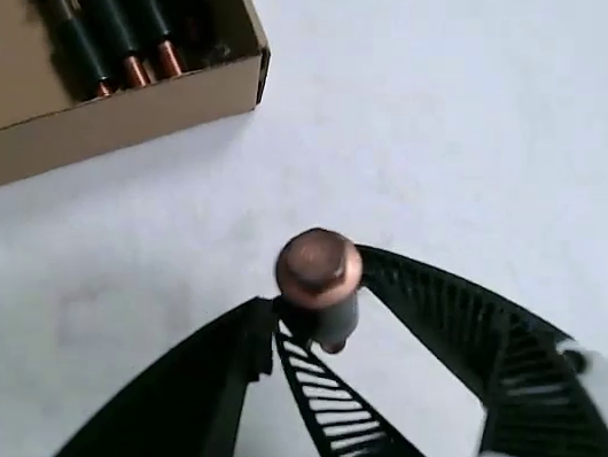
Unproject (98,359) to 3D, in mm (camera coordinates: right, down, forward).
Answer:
(-92, 59, 231)

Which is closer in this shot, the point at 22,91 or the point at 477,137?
the point at 22,91

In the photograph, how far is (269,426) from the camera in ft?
0.774

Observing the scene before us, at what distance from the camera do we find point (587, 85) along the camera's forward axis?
0.310 metres

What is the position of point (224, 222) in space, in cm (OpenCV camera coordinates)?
(-3.9, -0.3, 25.5)

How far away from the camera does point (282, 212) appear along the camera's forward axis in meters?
0.261

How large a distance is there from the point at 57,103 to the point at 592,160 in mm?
288

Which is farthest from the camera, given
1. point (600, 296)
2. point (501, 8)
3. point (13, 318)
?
point (501, 8)

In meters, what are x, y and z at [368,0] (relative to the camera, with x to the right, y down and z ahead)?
(0.037, -0.129, 0.299)

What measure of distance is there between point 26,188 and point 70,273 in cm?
4.6

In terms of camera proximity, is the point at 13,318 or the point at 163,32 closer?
the point at 13,318

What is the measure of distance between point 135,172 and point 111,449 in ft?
0.624

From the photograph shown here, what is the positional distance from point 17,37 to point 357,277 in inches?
9.06

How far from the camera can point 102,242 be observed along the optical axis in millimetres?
243

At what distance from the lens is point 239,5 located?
23.6 centimetres

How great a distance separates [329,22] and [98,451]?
0.863ft

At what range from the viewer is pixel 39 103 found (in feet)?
0.828

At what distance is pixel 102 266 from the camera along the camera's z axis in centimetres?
24.0

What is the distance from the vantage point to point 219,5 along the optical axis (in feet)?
0.839

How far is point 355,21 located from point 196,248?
156 mm

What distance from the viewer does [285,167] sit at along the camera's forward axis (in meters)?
0.267

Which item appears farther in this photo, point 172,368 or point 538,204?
point 538,204

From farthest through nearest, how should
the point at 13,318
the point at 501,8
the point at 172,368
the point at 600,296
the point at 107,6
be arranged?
the point at 501,8, the point at 600,296, the point at 107,6, the point at 13,318, the point at 172,368
